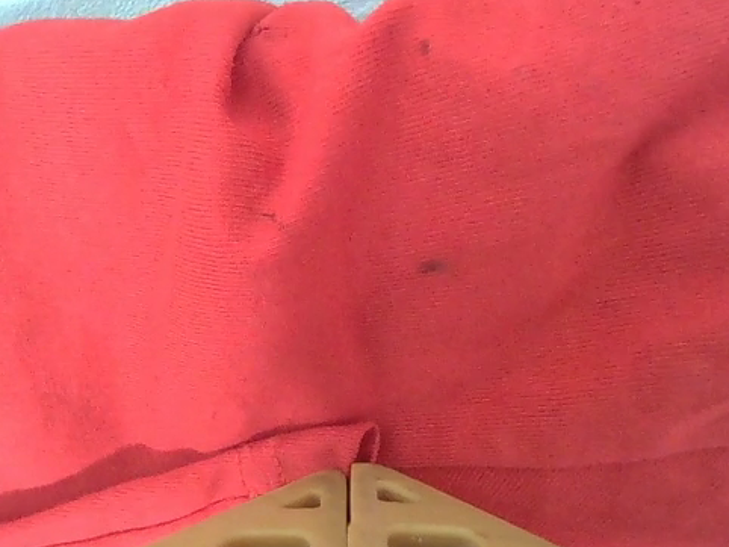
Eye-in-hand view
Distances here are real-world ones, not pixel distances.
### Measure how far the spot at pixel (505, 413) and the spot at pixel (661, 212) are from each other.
~0.038 metres

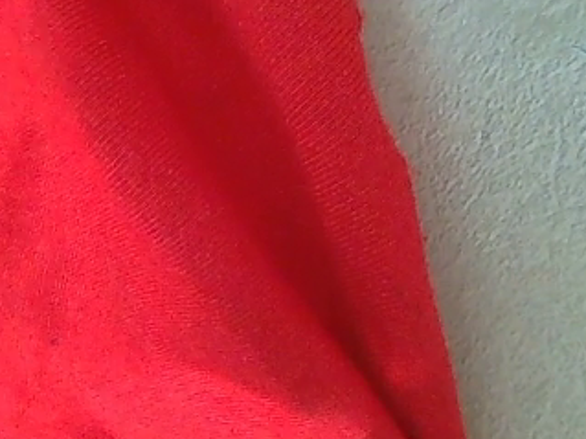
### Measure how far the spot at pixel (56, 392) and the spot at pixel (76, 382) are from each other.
~0.005 metres

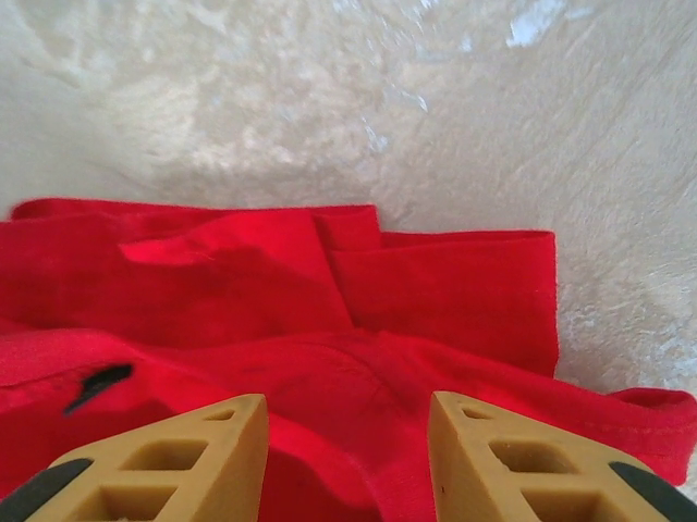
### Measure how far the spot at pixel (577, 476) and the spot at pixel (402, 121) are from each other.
~0.097 metres

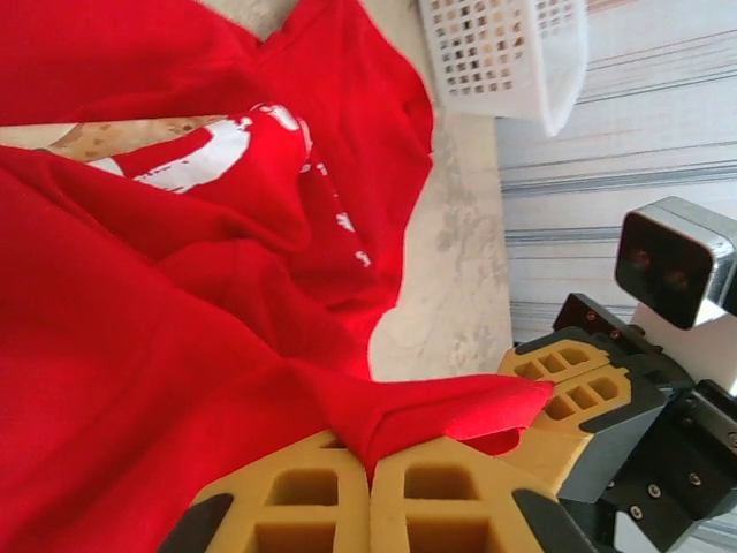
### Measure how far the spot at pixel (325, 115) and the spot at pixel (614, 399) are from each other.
~0.208 metres

